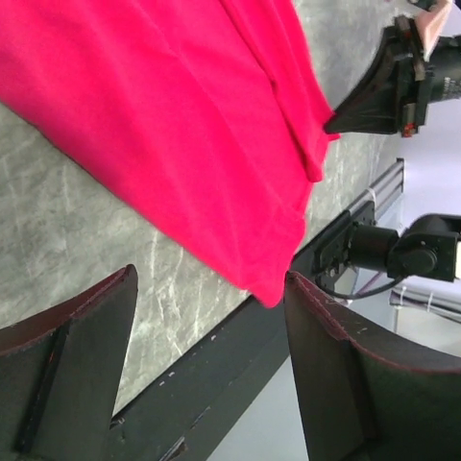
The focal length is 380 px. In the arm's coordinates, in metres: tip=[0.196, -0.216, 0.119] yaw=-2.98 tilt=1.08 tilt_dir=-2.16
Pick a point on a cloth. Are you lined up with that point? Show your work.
Cloth: at (190, 106)
Where the gripper would land if lowered straight down: (65, 242)
Gap right in the picture ≈ 0.088 m
Gap up in the picture ≈ 0.084 m
Picture right, in the arm's axes = (cos(yaw), sin(yaw)) = (cos(-2.98), sin(-2.98)) = (-0.987, -0.161)
Picture up, in the arm's axes = (-sin(yaw), cos(yaw)) = (0.161, -0.987)
Move = gap right · picture right + gap up · picture up = 0.088 · (-0.987, -0.161) + 0.084 · (0.161, -0.987) = (-0.073, -0.097) m
Goal = tip + move = (0.196, -0.216) + (-0.073, -0.097) = (0.123, -0.313) m
Length of the move = √((-0.073)² + (-0.097)²) = 0.121 m
Lined up (within 0.02 m)? 0.121 ≥ 0.02, so no
